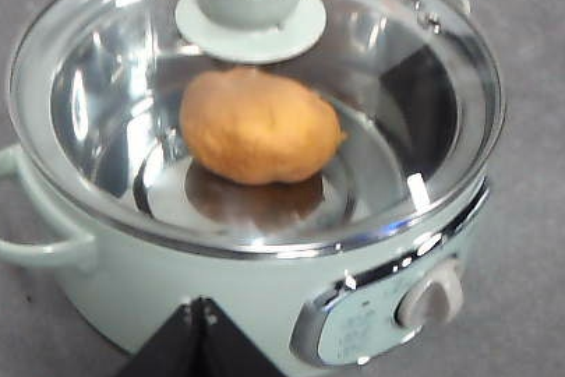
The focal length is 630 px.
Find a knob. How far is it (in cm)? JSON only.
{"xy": [434, 299], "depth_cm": 29.6}
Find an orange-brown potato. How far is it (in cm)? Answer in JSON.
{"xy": [254, 127], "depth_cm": 34.6}
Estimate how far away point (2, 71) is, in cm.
53.6
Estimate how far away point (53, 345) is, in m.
0.376
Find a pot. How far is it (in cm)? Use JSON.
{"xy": [335, 264], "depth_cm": 25.8}
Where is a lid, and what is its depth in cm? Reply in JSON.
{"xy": [388, 48], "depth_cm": 37.1}
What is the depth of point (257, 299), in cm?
26.6
